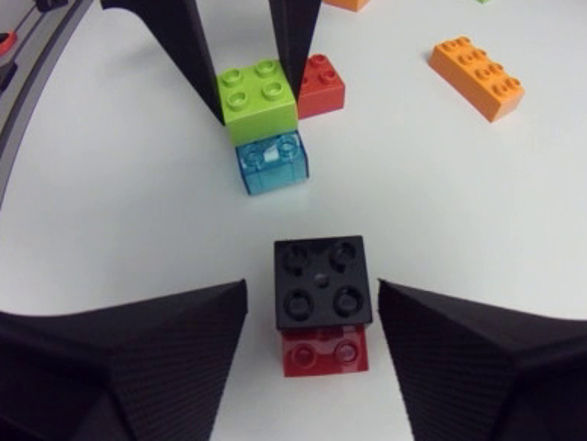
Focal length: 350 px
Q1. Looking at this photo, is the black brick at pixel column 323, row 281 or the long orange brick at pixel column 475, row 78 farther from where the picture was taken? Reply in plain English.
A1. The long orange brick is the farther one.

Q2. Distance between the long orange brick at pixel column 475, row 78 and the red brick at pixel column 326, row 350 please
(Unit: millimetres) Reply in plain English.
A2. Around 183mm.

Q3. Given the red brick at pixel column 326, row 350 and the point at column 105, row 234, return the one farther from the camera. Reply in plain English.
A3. The point at column 105, row 234 is further away.

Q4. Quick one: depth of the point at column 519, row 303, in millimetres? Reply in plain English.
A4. 140mm.

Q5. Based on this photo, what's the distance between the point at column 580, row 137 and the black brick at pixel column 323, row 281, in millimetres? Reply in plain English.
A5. Estimated: 227mm.

